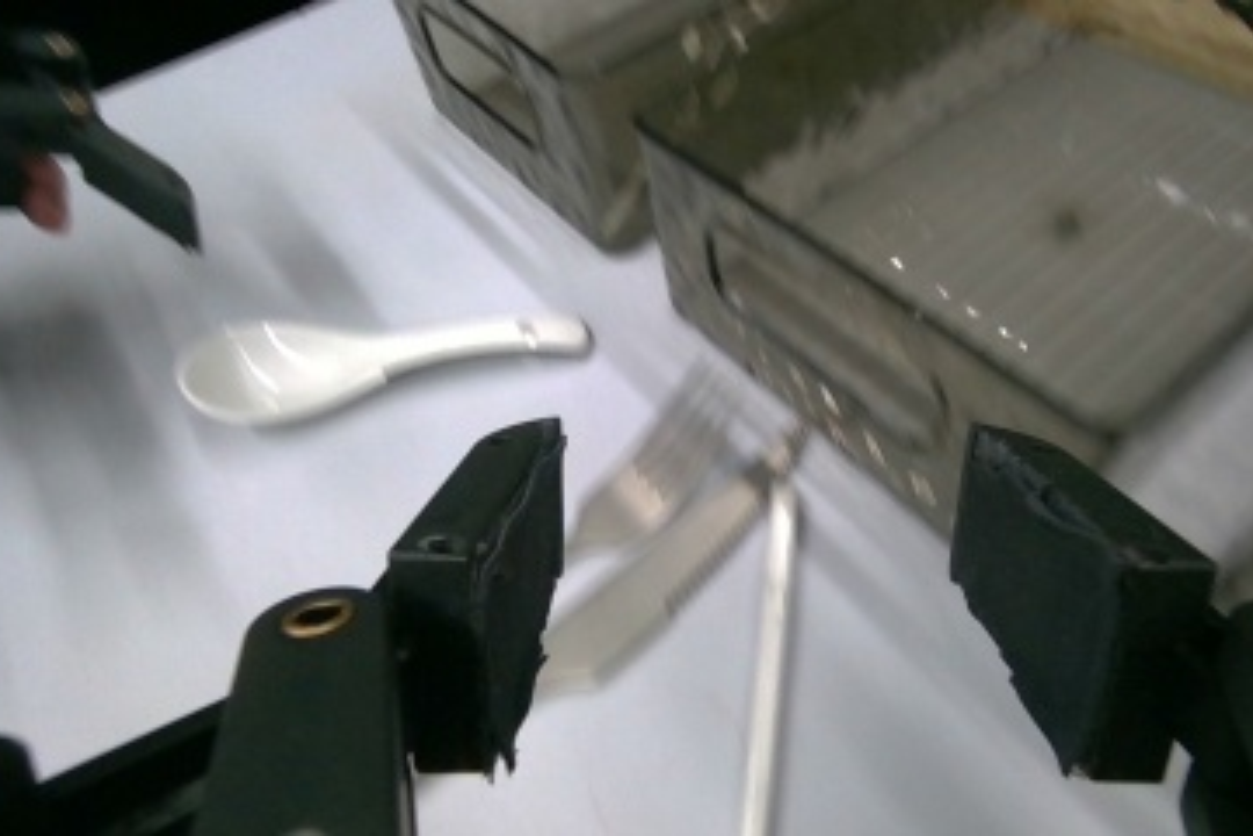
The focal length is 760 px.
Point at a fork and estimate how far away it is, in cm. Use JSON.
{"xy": [631, 503], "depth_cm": 22.4}
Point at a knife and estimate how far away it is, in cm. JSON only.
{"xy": [628, 611], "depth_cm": 20.6}
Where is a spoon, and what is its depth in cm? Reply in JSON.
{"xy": [273, 374], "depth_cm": 25.9}
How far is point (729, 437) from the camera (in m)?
0.23
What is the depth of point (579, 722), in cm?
19.1
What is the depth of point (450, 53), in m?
0.30
